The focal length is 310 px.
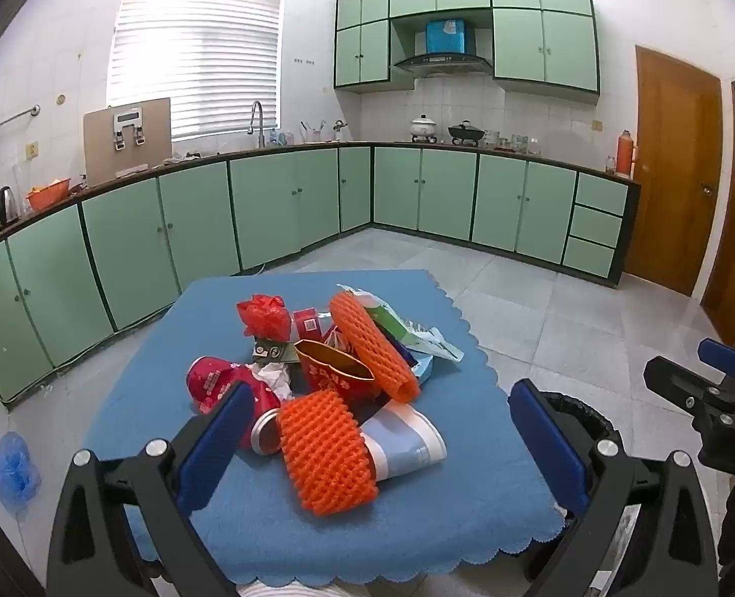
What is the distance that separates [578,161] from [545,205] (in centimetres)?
70.1

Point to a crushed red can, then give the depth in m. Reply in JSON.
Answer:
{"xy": [219, 383], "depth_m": 0.334}

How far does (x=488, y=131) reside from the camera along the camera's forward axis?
1.958 meters

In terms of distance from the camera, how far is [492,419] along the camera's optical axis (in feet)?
1.055

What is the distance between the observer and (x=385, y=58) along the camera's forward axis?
2.098 meters

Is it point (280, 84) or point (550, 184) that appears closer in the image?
point (550, 184)

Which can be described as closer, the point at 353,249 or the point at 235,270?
the point at 235,270

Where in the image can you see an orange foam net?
(327, 454)

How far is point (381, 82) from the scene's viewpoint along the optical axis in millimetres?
2292

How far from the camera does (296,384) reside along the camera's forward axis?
1.263 feet

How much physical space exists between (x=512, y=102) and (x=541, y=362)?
219.5 centimetres

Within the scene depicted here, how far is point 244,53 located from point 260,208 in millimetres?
1347

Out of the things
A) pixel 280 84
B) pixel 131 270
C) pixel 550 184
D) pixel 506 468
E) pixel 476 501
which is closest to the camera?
pixel 476 501

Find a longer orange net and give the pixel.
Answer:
(373, 345)

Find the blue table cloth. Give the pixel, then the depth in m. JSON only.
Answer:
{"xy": [259, 518], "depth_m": 0.221}

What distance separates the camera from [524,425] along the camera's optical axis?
9.0cm

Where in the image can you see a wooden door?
(677,169)

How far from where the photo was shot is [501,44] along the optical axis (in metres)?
1.530

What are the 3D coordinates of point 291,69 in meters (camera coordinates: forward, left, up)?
(2.083, 0.682, 1.959)

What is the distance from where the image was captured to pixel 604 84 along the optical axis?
1.474 m

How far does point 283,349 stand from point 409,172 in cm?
229.9

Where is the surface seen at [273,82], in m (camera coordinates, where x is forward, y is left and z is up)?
(2.017, 0.793, 1.760)

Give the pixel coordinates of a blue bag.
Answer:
(11, 465)
